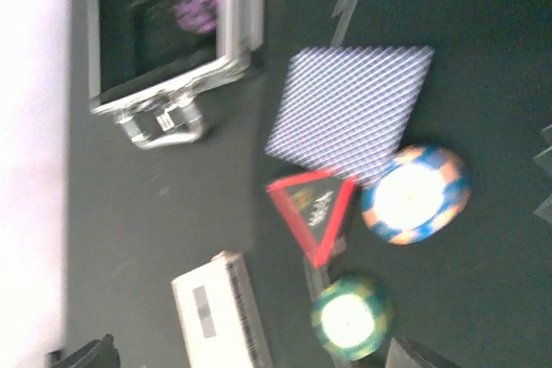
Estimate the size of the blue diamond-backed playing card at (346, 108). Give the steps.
True size ≈ 6.3 cm
Opposite edges: (329, 167), (364, 48)
Size in the image = √((364 − 329)² + (167 − 48)²) = 124 px
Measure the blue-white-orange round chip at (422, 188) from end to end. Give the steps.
True size ≈ 4.8 cm
Opposite edges: (377, 234), (456, 155)
Size in the image = √((456 − 377)² + (234 − 155)²) = 112 px
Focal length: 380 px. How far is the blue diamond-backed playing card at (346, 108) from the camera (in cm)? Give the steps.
Distance from the camera = focal length × true size / size in the image = 380 × 6.3 / 124 = 19.3 cm
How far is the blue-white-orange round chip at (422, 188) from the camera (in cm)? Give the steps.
Distance from the camera = focal length × true size / size in the image = 380 × 4.8 / 112 = 16.3 cm
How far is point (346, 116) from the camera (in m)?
0.195
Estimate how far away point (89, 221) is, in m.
0.496
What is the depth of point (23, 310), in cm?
62.0
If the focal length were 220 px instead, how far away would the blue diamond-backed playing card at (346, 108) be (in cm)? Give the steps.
Distance from the camera = focal length × true size / size in the image = 220 × 6.3 / 124 = 11.2 cm
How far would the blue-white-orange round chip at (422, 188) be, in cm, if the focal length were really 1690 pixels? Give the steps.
Distance from the camera = focal length × true size / size in the image = 1690 × 4.8 / 112 = 72.4 cm
